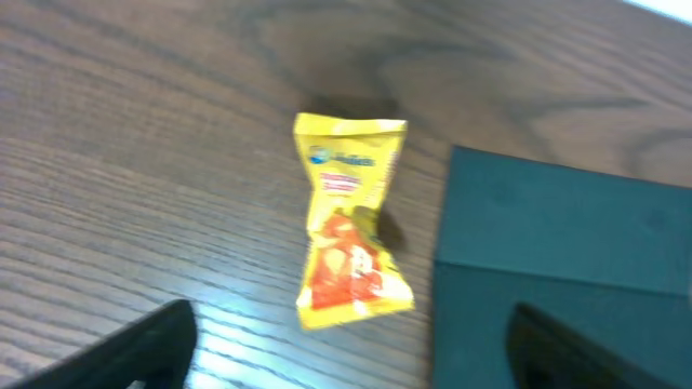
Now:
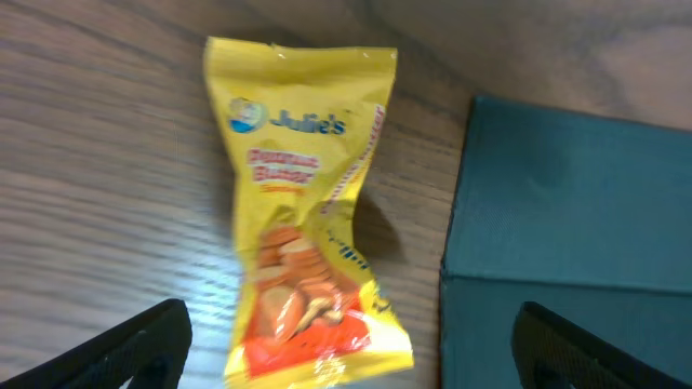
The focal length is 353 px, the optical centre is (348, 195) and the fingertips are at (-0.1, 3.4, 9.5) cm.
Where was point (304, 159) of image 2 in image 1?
[351, 179]
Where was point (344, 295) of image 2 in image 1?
[370, 259]
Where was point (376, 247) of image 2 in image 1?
[390, 242]
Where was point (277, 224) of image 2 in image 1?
[334, 215]
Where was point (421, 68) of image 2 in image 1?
[420, 130]
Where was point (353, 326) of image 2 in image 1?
[375, 280]
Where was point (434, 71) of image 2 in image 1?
[427, 131]
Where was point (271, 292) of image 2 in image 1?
[330, 253]
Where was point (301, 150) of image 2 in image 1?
[349, 174]
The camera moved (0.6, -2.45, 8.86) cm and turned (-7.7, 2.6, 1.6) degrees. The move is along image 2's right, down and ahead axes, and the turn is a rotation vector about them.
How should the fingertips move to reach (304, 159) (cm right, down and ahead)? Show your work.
In image 1: (351, 179)
Lens distortion: small
Corrected for the turn = (351, 179) rotated by (7.7, -2.6, -1.6) degrees = (334, 131)
Shift in x = 334 - 304 = 30 px
Pixels from centre = 334 - 348 = -14 px
Depth = (focal length · move right - pixels from centre · move ahead) / shift = (353 · 0.6 - (-14) · 8.86) / 30 = (211.8 - (-124.04)) / 30 = 335.84 / 30 = 11.2 cm
Right of the camera = (x - centre x) · depth / focal length = (304 - 348) · 11.2 / 353 = -1.4 cm
Down from the camera = (y - centre y) · depth / focal length = (159 - 195) · 11.2 / 353 = -1.1 cm
From the fingertips = (right, down, depth) - fingertips = (-1.4, -1.1, 11.2) - (-0.1, 3.4, 9.5) = (-1.3, -4.5, 1.7) cm
Is that point where the fingertips would close? no
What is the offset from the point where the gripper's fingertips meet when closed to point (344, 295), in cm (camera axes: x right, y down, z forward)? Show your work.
In image 1: (370, 259)
Lens distortion: small
Corrected for the turn = (370, 259) rotated by (7.7, -2.6, -1.6) degrees = (355, 210)
Shift in y = 210 - 295 = -85 px
Pixels from centre = 210 - 195 = 15 px
Depth = (focal length · move down - pixels from centre · move ahead) / shift = (353 · (-2.45) - 15 · 8.86) / (-85) = (-864.85 - 132.9) / (-85) = -997.75 / (-85) = 11.7 cm
Right of the camera = (x - centre x) · depth / focal length = (344 - 348) · 11.7 / 353 = -0.1 cm
Down from the camera = (y - centre y) · depth / focal length = (295 - 195) · 11.7 / 353 = 3.3 cm
From the fingertips = (right, down, depth) - fingertips = (-0.1, 3.3, 11.7) - (-0.1, 3.4, 9.5) = (0.0, -0.1, 2.2) cm
Is that point where the fingertips would close? no
